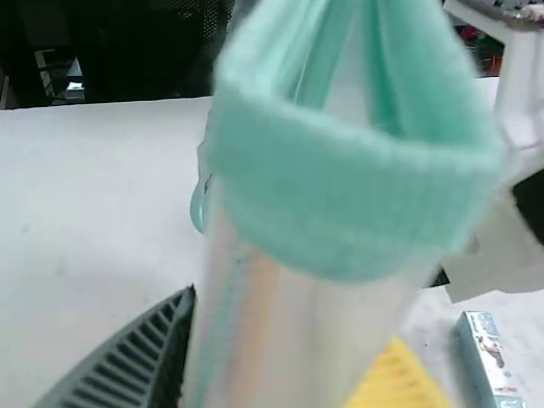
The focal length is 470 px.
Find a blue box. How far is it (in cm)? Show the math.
Position in the image: (488, 363)
Edge pixels: (463, 375), (503, 360)
Span in pixels = sqrt((503 - 463)^2 + (375 - 360)^2) = 43 px
Actual span: about 2.2 cm
Distance from the camera = focal length * actual span / span in pixels = 470 * 2.2 / 43 = 24.0 cm
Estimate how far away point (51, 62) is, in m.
1.63
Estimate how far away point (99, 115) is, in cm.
43.0
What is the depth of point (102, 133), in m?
0.41
